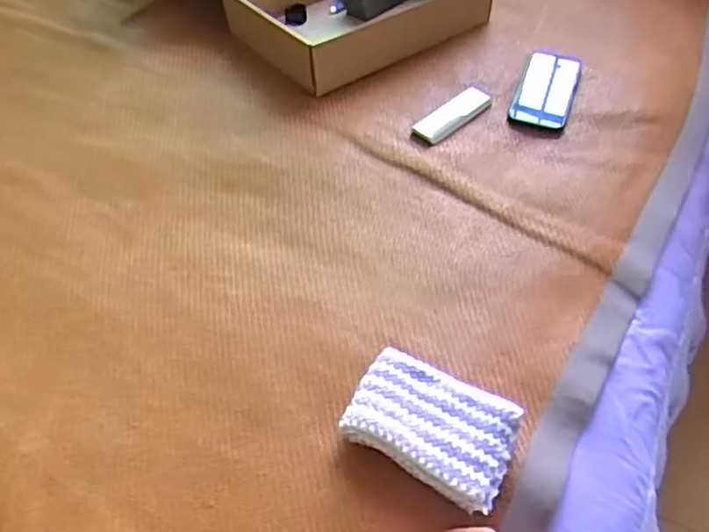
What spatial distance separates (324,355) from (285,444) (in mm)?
101

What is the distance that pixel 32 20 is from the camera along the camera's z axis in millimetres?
1060

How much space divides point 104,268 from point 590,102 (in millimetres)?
679

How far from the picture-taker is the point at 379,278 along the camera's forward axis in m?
0.709

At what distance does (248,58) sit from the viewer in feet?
3.261

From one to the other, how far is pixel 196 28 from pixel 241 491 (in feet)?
2.584

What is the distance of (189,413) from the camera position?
1.989 feet

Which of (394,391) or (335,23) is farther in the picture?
(335,23)

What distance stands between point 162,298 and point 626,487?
1.666ft

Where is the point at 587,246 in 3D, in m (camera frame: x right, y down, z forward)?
(0.273, -0.023, 0.739)

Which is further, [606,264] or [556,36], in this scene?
[556,36]

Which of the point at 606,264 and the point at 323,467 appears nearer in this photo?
the point at 323,467

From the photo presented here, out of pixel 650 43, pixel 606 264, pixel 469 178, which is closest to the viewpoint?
pixel 606 264

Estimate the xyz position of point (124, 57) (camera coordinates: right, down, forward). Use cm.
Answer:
(-36.0, -32.6, 98.7)

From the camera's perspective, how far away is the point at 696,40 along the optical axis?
95.7cm

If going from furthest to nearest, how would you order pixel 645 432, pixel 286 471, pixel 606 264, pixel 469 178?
pixel 469 178, pixel 606 264, pixel 645 432, pixel 286 471

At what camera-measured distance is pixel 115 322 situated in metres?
0.672

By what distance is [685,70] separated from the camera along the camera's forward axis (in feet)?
2.978

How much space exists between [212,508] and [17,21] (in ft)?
2.996

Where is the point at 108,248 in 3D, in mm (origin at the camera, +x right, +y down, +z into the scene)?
(-287, -20, 735)

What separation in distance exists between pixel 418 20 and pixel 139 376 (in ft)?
2.158

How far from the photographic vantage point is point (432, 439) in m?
0.564

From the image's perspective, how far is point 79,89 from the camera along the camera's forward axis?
921mm
